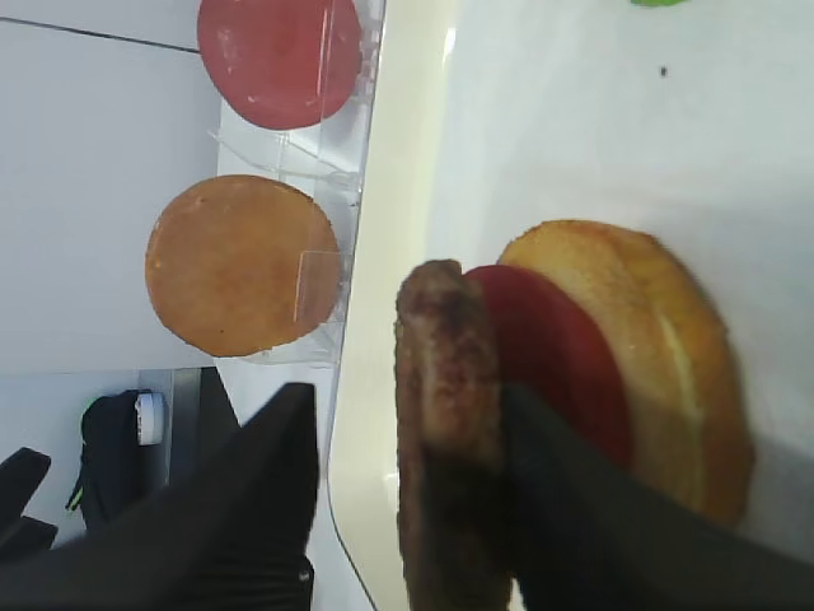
What side-to-side motion aligns the claw with the dark meat patty at pixel (444,421) (metres)? Leave out the unit. Count right as positive.
0.006
In the tool frame, what's the up-or-down component of the offset to the tomato slice at pixel (546,355) from the tool axis (metres)? Leave out the unit. Use signs: + is down.
-0.002
How far away from the viewer does the tomato slice at pixel (546,355) sit (metres)? Leave out the unit.
0.141
does the gripper need to shift left to line up with the tomato slice at pixel (546,355)
(yes/no)
No
